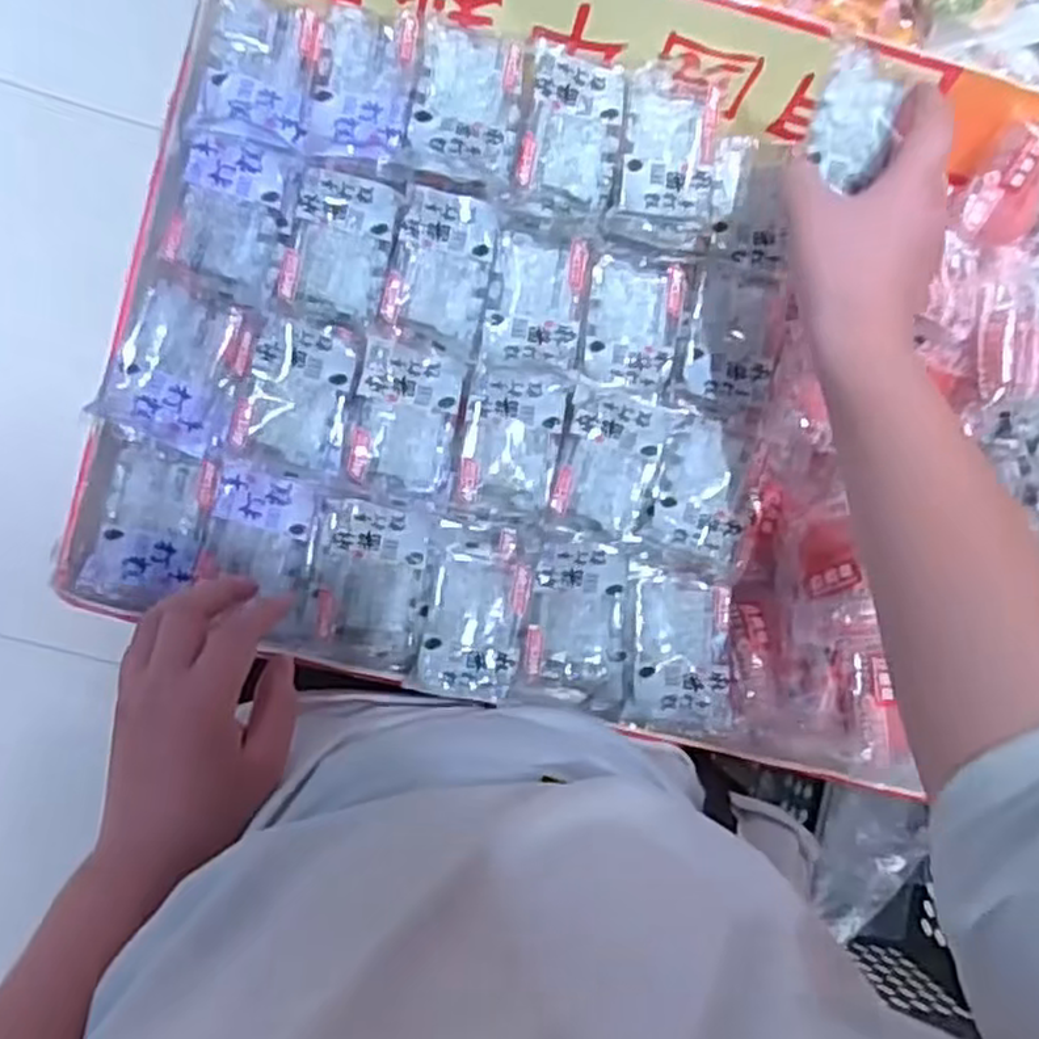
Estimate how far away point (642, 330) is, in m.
0.593
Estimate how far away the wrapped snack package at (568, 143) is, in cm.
57.4
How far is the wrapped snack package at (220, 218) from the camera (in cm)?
56.7
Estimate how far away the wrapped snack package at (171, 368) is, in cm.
56.4
